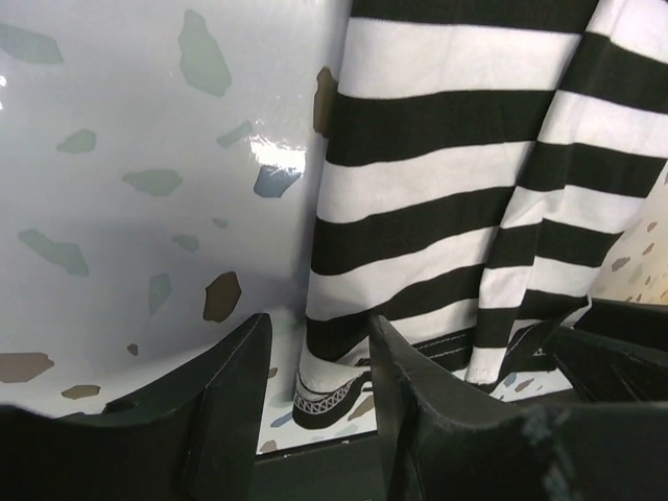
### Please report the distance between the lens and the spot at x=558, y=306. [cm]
21.7 centimeters

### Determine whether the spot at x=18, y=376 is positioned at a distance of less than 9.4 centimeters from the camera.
No

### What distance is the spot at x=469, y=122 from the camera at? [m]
0.141 meters

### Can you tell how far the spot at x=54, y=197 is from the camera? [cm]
9.9 centimeters

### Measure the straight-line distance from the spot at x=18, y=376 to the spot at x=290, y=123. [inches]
4.3 inches

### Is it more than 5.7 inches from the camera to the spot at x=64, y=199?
No

